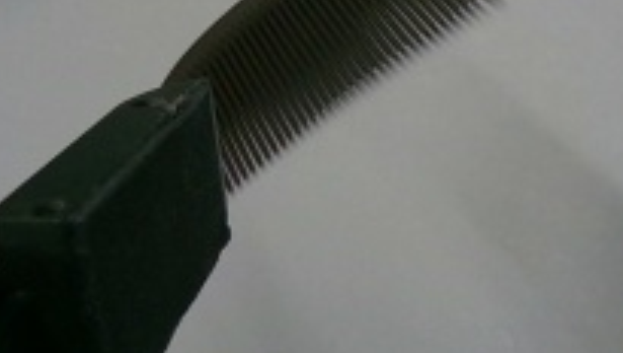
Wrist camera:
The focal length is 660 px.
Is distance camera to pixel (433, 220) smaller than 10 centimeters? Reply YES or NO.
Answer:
NO
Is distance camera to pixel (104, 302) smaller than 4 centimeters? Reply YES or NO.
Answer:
NO
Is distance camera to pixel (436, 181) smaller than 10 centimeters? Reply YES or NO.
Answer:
NO
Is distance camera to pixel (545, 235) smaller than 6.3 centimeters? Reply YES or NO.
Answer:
NO
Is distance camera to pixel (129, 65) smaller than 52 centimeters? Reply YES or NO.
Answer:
YES
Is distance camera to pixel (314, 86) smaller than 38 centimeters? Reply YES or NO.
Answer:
YES
